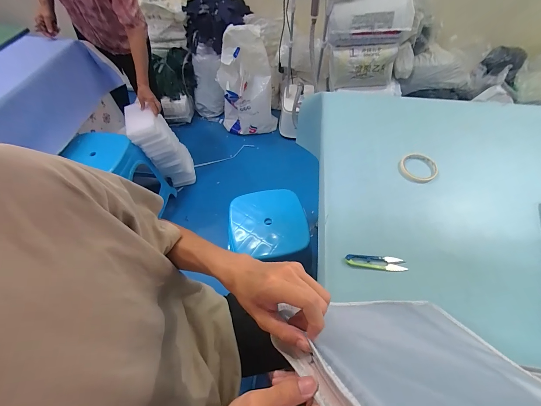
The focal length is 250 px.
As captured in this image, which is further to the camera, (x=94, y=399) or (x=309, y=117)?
(x=309, y=117)

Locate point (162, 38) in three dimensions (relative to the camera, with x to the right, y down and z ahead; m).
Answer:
(-0.774, -1.176, 1.789)

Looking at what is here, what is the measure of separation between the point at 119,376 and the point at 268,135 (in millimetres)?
1696

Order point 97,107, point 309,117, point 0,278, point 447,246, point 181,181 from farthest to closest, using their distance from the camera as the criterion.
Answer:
point 181,181
point 97,107
point 309,117
point 447,246
point 0,278

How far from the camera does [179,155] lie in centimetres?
132.4

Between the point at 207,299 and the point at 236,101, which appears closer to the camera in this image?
the point at 207,299

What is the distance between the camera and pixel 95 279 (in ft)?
0.80

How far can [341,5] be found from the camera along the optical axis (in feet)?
4.19

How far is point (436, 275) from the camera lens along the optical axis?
506mm

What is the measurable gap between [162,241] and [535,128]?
3.449ft

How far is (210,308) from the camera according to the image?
57.4cm

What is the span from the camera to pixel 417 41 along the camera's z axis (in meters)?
1.49

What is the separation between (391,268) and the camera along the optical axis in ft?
1.64

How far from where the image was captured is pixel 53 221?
21.7cm

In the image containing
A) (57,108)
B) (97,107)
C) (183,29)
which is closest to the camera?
(57,108)

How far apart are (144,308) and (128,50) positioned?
140.0 cm

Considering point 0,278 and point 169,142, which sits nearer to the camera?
point 0,278

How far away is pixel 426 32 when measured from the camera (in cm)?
147.5

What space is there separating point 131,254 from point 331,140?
1.796ft

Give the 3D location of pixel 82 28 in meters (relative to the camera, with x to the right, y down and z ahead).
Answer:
(-0.892, -0.824, 1.176)

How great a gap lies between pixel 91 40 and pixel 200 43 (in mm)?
724

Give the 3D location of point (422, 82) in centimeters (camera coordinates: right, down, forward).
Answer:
(91.7, -72.4, 153.5)

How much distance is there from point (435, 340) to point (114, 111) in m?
1.59
